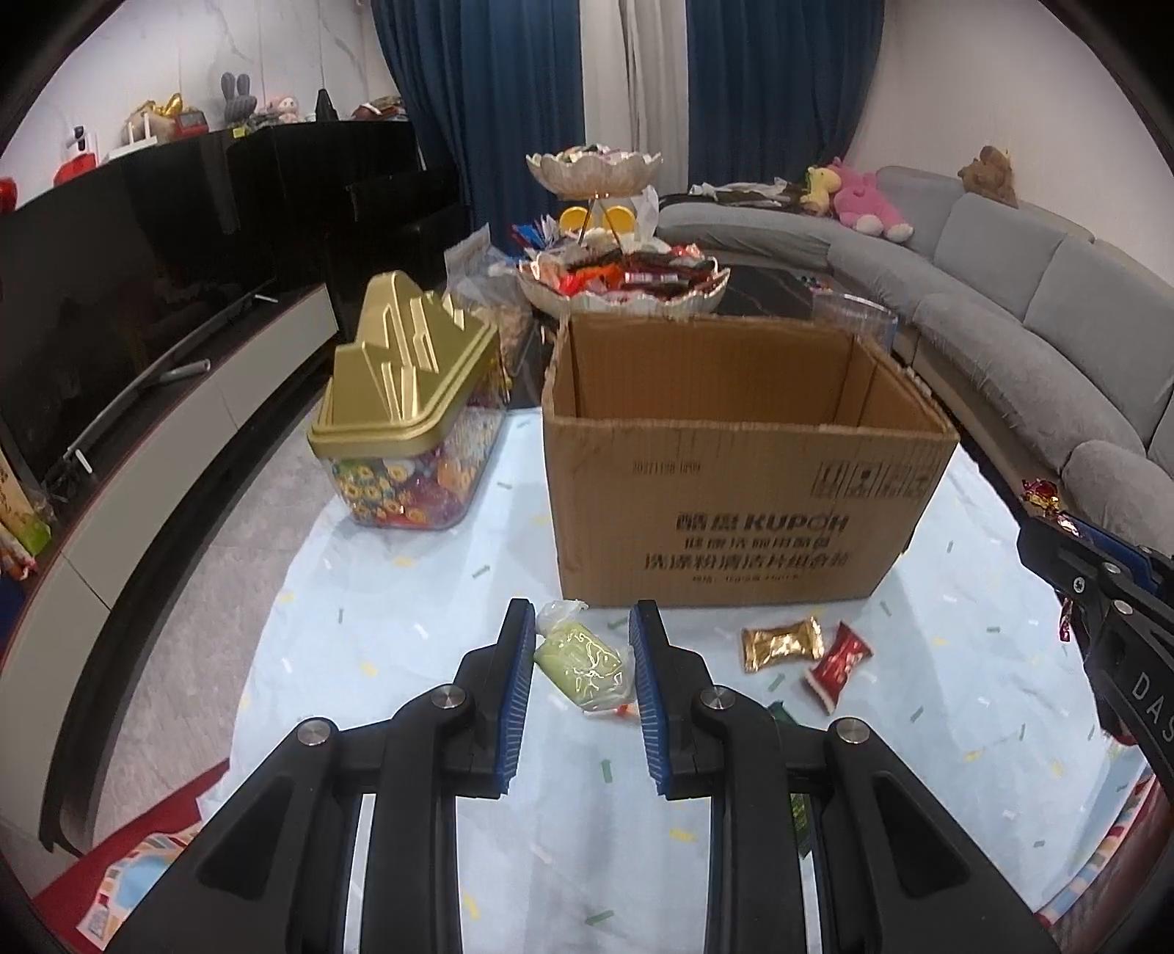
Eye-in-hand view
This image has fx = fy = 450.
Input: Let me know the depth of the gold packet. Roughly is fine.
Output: It's about 27cm away.
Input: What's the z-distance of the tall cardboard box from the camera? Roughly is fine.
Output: Somewhere near 21cm.
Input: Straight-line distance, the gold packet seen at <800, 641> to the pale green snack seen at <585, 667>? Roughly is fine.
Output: 22cm or so.
